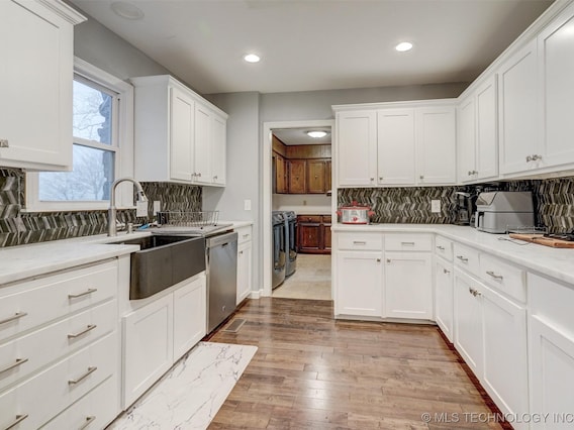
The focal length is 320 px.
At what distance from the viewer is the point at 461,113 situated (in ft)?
10.4

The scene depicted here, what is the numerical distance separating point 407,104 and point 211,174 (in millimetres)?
2181

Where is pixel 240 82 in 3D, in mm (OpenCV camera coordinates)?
(-523, -1476, 3595)

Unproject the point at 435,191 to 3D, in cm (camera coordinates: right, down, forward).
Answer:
(166, -27, 367)

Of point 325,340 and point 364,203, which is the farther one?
point 364,203

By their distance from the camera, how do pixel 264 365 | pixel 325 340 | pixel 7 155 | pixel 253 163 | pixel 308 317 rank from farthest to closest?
pixel 253 163 > pixel 308 317 > pixel 325 340 > pixel 264 365 > pixel 7 155

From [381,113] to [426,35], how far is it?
2.88 feet

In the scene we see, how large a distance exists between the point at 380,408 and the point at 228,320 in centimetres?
173

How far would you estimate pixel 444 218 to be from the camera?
3.65 m

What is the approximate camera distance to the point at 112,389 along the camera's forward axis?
160cm

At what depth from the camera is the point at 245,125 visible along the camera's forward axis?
12.9 feet

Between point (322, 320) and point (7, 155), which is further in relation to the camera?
point (322, 320)

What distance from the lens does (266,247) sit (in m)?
3.97

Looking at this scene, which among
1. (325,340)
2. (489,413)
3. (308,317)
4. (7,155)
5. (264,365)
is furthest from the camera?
(308,317)

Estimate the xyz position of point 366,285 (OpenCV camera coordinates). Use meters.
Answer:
(0.76, 0.67, 3.12)

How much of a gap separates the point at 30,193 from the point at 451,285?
2.91 m

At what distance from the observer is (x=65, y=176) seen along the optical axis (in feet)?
7.20

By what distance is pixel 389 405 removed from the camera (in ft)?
6.00

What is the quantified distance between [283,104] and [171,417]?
3322 mm

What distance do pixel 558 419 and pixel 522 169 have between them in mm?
1443

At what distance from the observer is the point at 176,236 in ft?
8.20

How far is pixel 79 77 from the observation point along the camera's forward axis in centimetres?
226

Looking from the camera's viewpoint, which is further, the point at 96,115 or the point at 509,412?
the point at 96,115
